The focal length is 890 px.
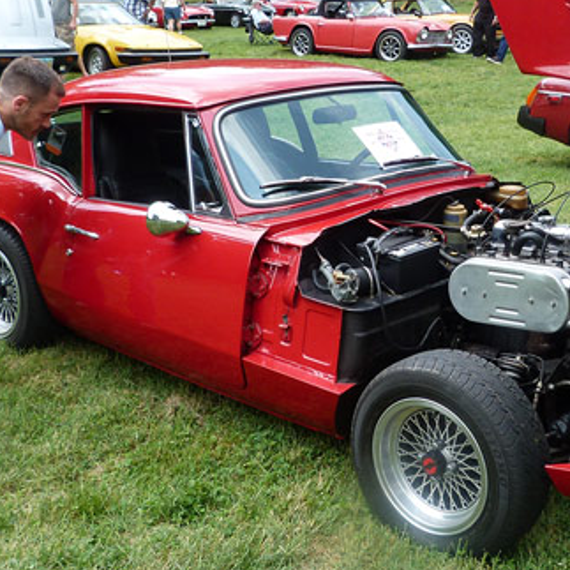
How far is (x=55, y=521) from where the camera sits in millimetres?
3453

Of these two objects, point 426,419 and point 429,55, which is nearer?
point 426,419

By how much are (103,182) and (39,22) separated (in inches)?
411

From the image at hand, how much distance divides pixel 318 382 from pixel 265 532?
1.86 ft

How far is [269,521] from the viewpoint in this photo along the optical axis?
132 inches

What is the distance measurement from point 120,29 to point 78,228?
40.8ft

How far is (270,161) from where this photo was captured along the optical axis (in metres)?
3.87

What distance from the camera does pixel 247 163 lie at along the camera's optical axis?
381 centimetres

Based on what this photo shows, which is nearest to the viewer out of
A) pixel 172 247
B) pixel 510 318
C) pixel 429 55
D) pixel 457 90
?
pixel 510 318

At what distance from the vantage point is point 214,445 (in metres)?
3.92

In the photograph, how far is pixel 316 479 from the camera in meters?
3.61

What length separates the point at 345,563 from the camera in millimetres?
3096

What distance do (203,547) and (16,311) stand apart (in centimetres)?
223

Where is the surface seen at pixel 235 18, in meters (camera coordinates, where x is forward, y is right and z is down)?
(28.38, -1.61, -8.63)

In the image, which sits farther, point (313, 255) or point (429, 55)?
point (429, 55)

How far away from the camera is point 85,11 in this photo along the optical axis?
16777 mm

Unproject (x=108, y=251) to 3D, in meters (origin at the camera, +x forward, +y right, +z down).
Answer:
(4.17, -0.81, -0.16)

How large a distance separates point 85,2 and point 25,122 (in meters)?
14.6

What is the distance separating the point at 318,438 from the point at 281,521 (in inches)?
24.8

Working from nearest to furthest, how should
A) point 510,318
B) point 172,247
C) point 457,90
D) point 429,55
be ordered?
1. point 510,318
2. point 172,247
3. point 457,90
4. point 429,55

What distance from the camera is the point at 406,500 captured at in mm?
3222

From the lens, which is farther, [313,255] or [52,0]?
[52,0]

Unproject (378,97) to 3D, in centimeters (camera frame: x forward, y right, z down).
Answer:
(435, 47, -93)
